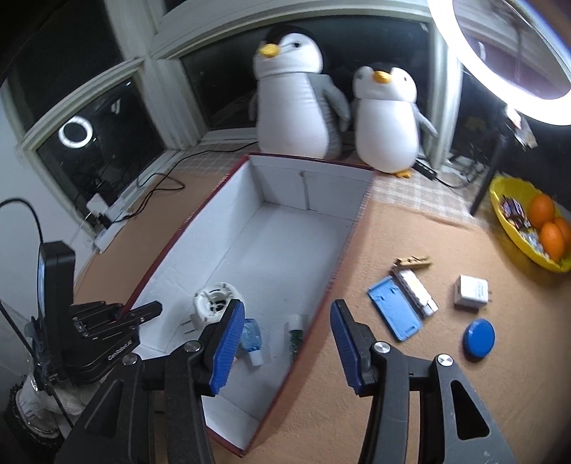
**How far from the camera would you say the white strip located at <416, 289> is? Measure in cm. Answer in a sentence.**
The white strip located at <416, 289> has a depth from the camera of 23.5 cm.

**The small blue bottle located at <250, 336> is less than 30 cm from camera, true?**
yes

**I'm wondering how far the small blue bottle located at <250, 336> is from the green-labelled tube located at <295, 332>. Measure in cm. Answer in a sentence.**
Taking depth into account, the green-labelled tube located at <295, 332> and the small blue bottle located at <250, 336> are 5.1 cm apart.

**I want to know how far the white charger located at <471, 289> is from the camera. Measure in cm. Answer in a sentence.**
Relative to the camera, the white charger located at <471, 289> sits at a depth of 20.2 cm.

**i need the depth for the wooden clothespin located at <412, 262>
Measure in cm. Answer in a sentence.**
The range from the camera to the wooden clothespin located at <412, 262> is 24.7 cm.

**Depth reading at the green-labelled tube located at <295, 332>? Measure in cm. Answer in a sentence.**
Looking through the camera, the green-labelled tube located at <295, 332> is about 23.5 cm away.

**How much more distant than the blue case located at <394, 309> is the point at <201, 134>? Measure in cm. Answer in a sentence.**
How much farther the point at <201, 134> is than the blue case located at <394, 309> from the camera: 39.1 cm.

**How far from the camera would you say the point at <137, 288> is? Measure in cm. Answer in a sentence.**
The distance between the lens and the point at <137, 288> is 20.3 cm.

